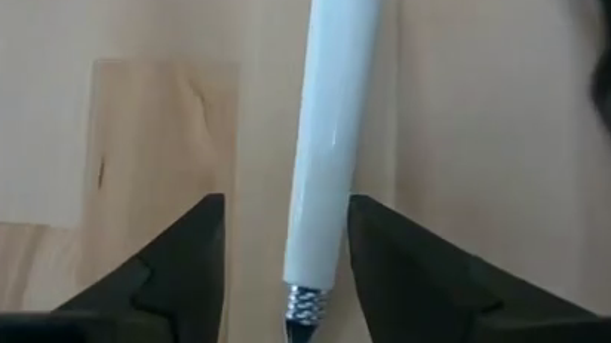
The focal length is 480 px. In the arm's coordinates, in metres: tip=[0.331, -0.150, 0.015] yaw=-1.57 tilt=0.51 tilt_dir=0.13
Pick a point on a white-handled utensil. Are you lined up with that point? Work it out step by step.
White-handled utensil: at (329, 126)
Spot straight below the gripper: (287, 212)
Offset right in the picture ≈ 0.012 m
Offset up in the picture ≈ 0.023 m
Picture right, in the arm's axes = (cos(yaw), sin(yaw)) = (cos(-1.57), sin(-1.57)) = (0.001, -1.000)
Picture up, in the arm's axes = (-sin(yaw), cos(yaw)) = (1.000, 0.001)
Move = offset right · picture right + offset up · picture up = 0.012 · (0.001, -1.000) + 0.023 · (1.000, 0.001) = (0.023, -0.012) m
New position = tip + move = (0.331, -0.150) + (0.023, -0.012) = (0.354, -0.162) m
Distance to move = √(0.023² + (-0.012)²) = 0.026 m
Lined up (within 0.02 m)? 0.026 ≥ 0.02, so no
